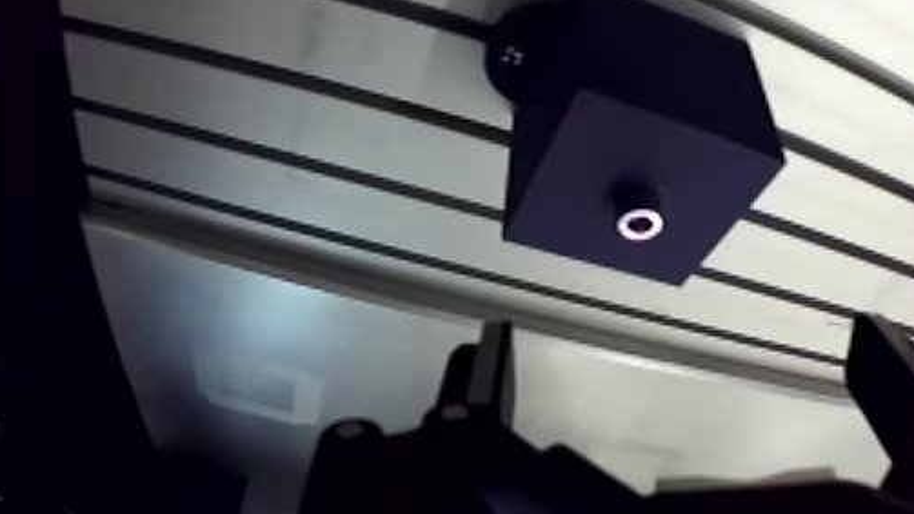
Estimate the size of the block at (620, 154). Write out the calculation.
Real span ≈ 10.1 cm
Edge pixels: (590, 264), (662, 7)
Span in the image = sqrt((662 - 590)^2 + (264 - 7)^2) = 267 px
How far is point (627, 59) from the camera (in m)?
0.221
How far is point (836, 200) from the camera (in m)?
0.331
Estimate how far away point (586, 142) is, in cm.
21.7
